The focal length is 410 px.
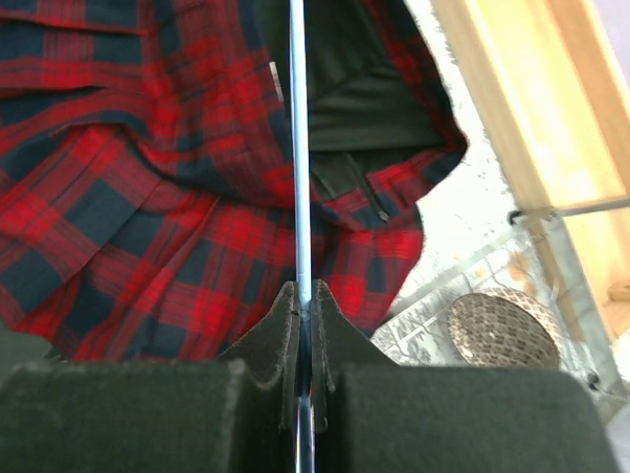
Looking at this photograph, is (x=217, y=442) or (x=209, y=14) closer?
(x=217, y=442)

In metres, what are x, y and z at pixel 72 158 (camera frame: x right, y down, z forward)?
(-0.195, -0.063, 0.327)

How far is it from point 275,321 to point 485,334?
413 mm

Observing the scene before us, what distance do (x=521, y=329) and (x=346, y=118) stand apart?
10.71 inches

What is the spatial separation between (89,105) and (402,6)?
267 mm

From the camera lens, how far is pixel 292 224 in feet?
1.346

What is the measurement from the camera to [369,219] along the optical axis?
1.338 ft

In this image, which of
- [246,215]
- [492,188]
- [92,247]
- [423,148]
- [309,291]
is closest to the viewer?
[309,291]

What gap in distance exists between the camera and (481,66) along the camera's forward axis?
1.729ft

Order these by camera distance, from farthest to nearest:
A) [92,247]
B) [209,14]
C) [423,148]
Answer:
[423,148]
[92,247]
[209,14]

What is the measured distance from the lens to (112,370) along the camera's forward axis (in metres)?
0.034

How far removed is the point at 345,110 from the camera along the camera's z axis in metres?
0.417

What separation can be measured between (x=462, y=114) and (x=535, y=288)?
256 mm

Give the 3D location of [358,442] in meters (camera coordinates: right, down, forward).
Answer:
(0.003, 0.016, 0.031)

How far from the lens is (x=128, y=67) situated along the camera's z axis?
1.167 ft

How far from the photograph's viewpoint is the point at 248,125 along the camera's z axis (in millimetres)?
318

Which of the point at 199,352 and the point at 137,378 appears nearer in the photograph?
the point at 137,378

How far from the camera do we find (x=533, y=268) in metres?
0.560

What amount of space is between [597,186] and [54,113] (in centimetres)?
70.5

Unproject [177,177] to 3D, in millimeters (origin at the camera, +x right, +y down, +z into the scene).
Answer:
(-119, -51, 355)

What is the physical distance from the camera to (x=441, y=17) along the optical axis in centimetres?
54.8

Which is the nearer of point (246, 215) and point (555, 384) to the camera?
point (555, 384)

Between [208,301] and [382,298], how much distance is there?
0.156 metres
